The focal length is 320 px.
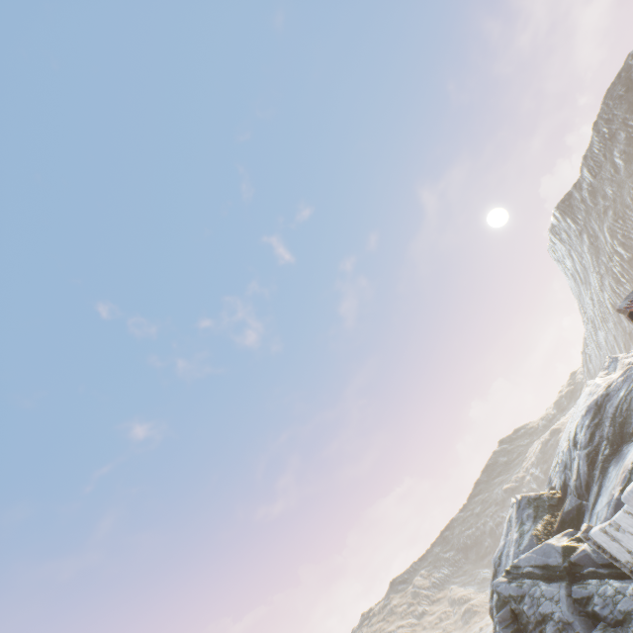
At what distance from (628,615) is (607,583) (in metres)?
1.51

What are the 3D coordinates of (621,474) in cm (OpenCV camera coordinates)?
(1725, 892, 1789)

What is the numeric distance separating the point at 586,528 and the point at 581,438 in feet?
37.6

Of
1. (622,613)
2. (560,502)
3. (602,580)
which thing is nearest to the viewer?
(622,613)

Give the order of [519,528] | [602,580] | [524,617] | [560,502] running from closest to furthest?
[602,580] → [524,617] → [519,528] → [560,502]

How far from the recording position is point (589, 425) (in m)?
23.6

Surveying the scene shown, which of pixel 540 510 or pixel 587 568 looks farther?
pixel 540 510

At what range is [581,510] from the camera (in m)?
21.3

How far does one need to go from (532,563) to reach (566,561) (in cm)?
182

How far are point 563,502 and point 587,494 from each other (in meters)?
2.88

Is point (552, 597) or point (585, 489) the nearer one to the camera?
point (552, 597)

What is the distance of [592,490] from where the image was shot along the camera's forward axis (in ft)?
69.2

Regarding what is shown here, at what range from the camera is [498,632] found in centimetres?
1908

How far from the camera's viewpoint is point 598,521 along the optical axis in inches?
725

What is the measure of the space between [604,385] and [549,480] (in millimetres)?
10774

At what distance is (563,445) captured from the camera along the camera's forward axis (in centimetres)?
2700

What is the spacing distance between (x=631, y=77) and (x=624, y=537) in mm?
113961

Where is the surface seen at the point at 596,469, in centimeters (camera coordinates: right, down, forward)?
(1902, 1037, 2147)

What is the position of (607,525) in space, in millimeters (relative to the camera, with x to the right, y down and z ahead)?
(11770, 8453, 12789)

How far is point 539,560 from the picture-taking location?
17.6 m

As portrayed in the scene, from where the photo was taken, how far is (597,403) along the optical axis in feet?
79.2

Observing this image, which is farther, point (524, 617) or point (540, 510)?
point (540, 510)

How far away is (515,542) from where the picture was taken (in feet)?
72.1
